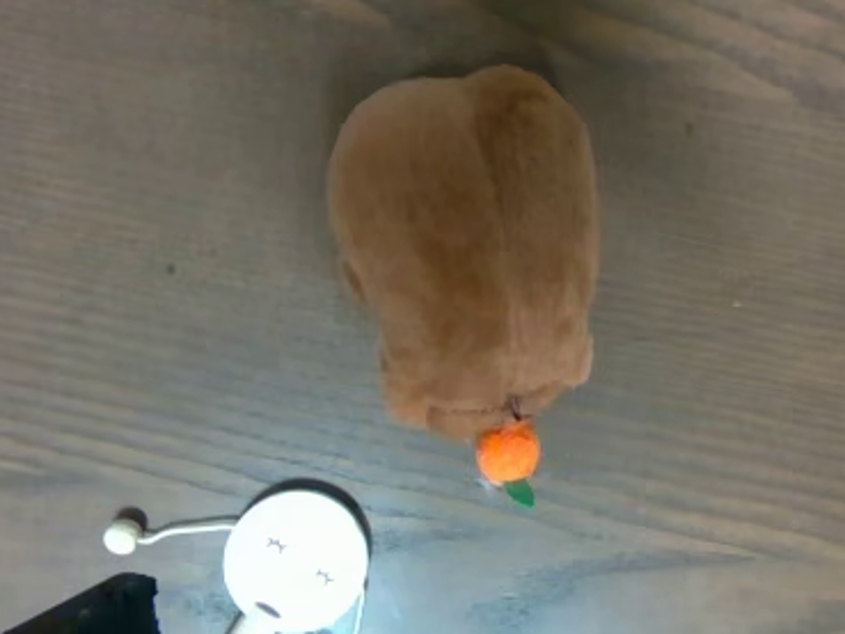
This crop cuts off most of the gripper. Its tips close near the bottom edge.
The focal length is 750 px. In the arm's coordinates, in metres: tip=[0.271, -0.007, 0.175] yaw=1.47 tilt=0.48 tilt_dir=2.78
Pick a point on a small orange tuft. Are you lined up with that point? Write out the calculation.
Small orange tuft: pixel (511, 442)
Going straight down, the gripper lands at: (436, 448)
Offset right in the image ≈ 0.021 m
Offset up in the image ≈ 0.007 m
Image right, in the arm's axes = (cos(yaw), sin(yaw)) = (cos(1.47), sin(1.47)) = (0.101, 0.995)
Image up, in the arm's axes = (-sin(yaw), cos(yaw)) = (-0.995, 0.101)
Move = offset right · image right + offset up · image up = 0.021 · (0.101, 0.995) + 0.007 · (-0.995, 0.101) = (-0.005, 0.022) m
Goal = tip + move = (0.271, -0.007) + (-0.005, 0.022) = (0.266, 0.015) m
Length of the move = √((-0.005)² + 0.022²) = 0.023 m
Lined up (within 0.02 m)? 0.023 ≥ 0.02, so no
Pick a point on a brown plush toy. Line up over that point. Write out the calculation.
Brown plush toy: pixel (461, 177)
Going straight down, the gripper lands at: (436, 448)
Offset right in the image ≈ 0.003 m
Offset up in the image ≈ 0.081 m
Image right, in the arm's axes = (cos(yaw), sin(yaw)) = (cos(1.47), sin(1.47)) = (0.101, 0.995)
Image up, in the arm's axes = (-sin(yaw), cos(yaw)) = (-0.995, 0.101)
Move = offset right · image right + offset up · image up = 0.003 · (0.101, 0.995) + 0.081 · (-0.995, 0.101) = (-0.080, 0.011) m
Goal = tip + move = (0.271, -0.007) + (-0.080, 0.011) = (0.191, 0.004) m
Length of the move = √((-0.080)² + 0.011²) = 0.081 m
Lined up already (within 0.02 m)? 0.081 ≥ 0.02, so no
